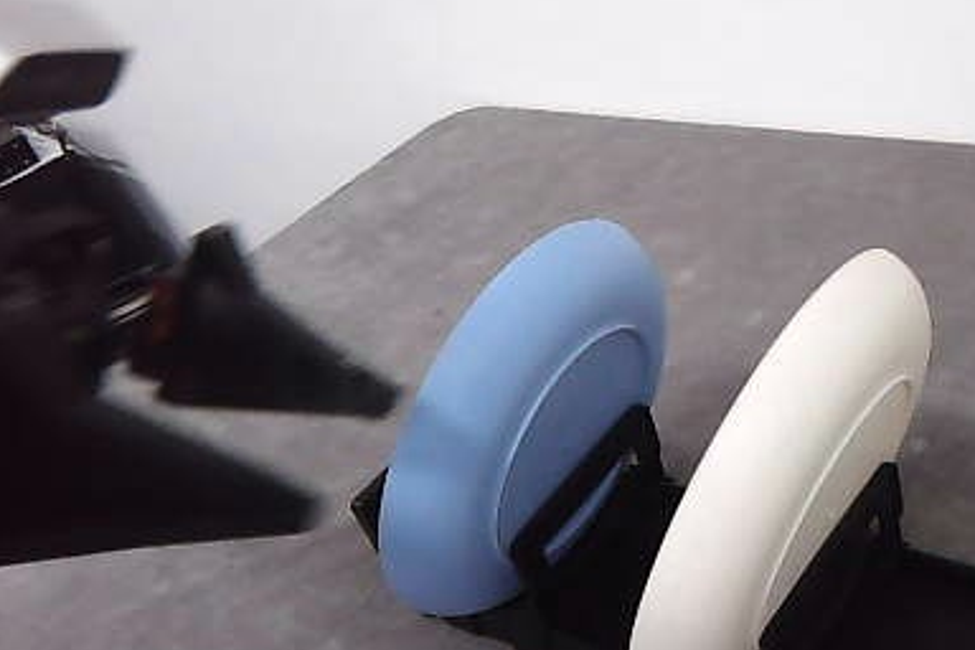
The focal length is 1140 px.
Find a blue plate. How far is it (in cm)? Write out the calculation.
Location: (557, 349)
Endpoints: (395, 590), (636, 244)
Span in pixels = √((636 - 395)² + (590 - 244)²) = 422 px
Real span ≈ 18.4 cm
Distance from the camera = focal length · real span / span in pixels = 1140 · 18.4 / 422 = 49.7 cm
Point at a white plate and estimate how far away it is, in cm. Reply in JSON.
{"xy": [829, 399], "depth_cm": 37.6}
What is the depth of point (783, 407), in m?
0.367
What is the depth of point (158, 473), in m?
0.321
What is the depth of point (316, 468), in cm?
72.7
